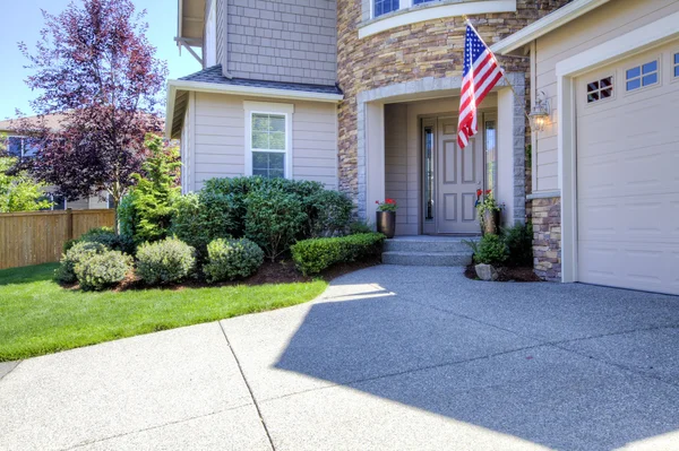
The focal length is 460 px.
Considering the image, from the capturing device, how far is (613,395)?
255 cm

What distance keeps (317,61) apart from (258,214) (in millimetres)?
4142

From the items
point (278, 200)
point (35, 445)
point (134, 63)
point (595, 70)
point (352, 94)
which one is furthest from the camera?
point (134, 63)

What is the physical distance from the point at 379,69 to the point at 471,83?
2.55 metres

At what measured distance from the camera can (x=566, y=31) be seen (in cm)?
599

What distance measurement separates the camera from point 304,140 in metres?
9.51

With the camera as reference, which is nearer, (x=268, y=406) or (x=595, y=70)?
(x=268, y=406)

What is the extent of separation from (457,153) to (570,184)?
361 cm

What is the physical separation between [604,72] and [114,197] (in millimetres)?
11198

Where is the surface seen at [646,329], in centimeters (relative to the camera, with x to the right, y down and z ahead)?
(254, 86, 377)

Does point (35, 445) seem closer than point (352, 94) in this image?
Yes

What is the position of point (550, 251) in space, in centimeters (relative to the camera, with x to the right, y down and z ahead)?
(286, 35, 620)

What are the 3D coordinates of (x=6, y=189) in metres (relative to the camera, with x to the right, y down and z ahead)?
(-11.27, -1.23, 15.45)

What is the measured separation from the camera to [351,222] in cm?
877

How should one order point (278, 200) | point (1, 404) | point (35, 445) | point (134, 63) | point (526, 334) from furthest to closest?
point (134, 63), point (278, 200), point (526, 334), point (1, 404), point (35, 445)

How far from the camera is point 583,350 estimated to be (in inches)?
130

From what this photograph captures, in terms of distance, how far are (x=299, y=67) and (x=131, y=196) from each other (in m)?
4.36

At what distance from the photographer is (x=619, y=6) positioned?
17.3ft

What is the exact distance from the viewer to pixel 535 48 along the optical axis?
6.50 meters

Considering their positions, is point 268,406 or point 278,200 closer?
point 268,406

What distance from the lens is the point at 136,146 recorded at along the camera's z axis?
38.7ft

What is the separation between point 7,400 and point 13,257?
10.7m

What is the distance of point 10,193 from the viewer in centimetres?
1538
